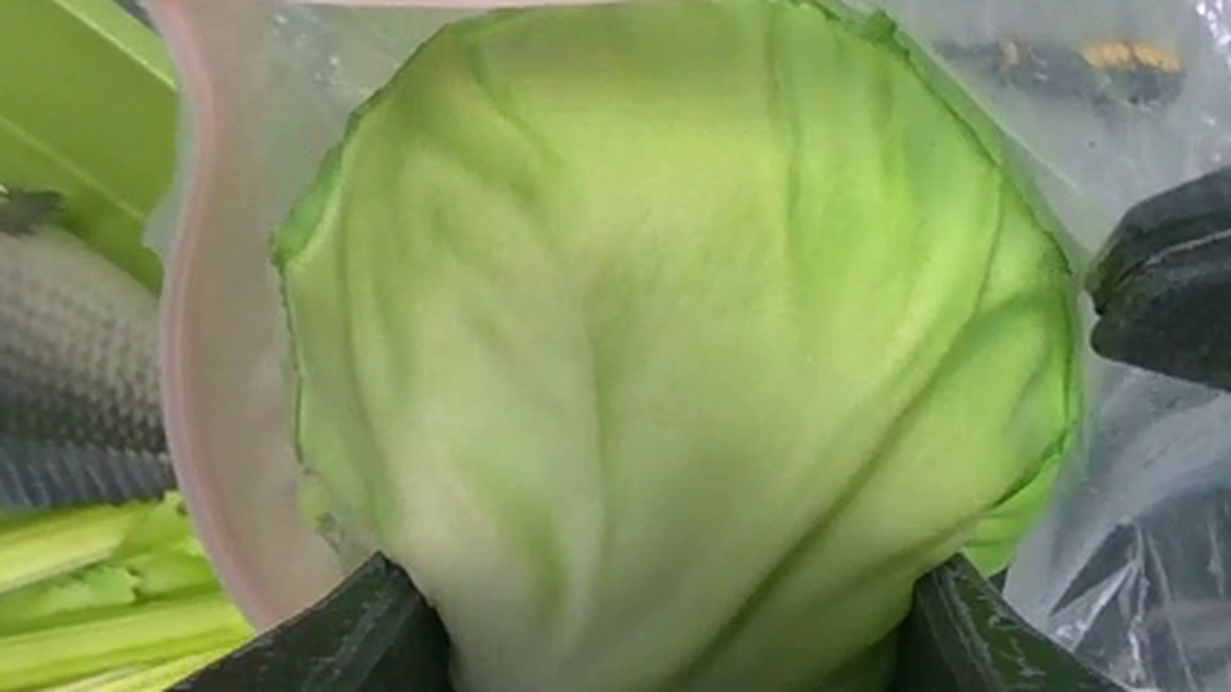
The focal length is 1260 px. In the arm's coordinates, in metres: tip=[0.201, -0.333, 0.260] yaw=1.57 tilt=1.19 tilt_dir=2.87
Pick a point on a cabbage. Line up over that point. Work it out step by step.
Cabbage: pixel (679, 290)
Where the gripper would land: (698, 539)
Offset right in the image ~ -0.024 m
Offset up in the image ~ 0.018 m
Image right, in the arm's axes = (cos(yaw), sin(yaw)) = (cos(1.57), sin(1.57)) = (0.001, 1.000)
Image up, in the arm's axes = (-sin(yaw), cos(yaw)) = (-1.000, 0.001)
Move = offset right * image right + offset up * image up = -0.024 * (0.001, 1.000) + 0.018 * (-1.000, 0.001) = (-0.018, -0.024) m
Target = tip + move = (0.201, -0.333) + (-0.018, -0.024) = (0.183, -0.357) m
Distance to move = sqrt((-0.018)**2 + (-0.024)**2) = 0.030 m
Lined up to begin with (within 0.02 m)? 0.030 >= 0.02, so no
